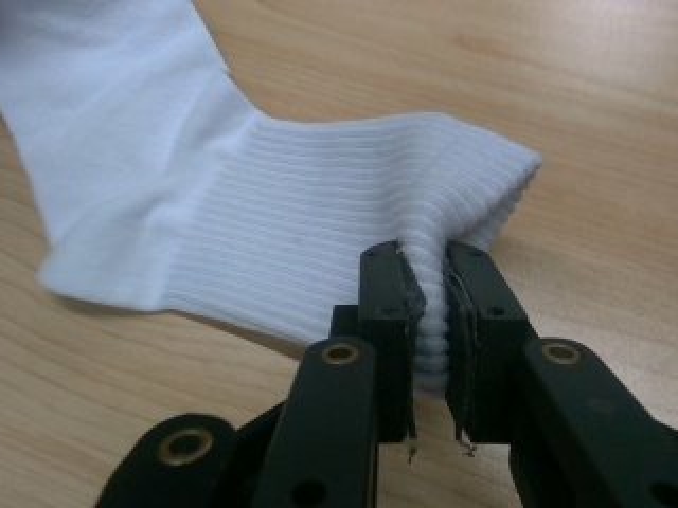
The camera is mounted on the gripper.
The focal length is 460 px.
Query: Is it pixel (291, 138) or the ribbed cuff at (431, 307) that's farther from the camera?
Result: I think pixel (291, 138).
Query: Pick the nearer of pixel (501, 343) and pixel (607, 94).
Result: Looks like pixel (501, 343).
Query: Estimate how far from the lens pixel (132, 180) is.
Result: Somewhere near 16.7 cm.
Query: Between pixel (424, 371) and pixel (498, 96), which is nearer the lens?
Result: Pixel (424, 371), I think.
